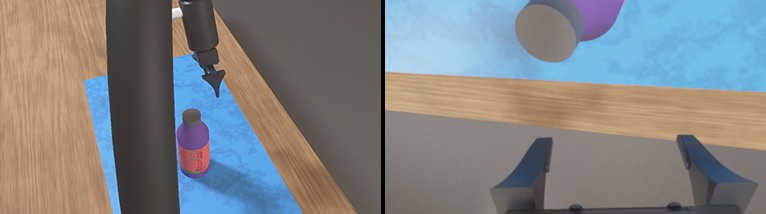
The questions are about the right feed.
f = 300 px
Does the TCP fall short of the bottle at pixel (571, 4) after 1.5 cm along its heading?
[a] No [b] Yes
[b]
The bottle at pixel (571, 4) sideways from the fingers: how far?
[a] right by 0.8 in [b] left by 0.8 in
[b]
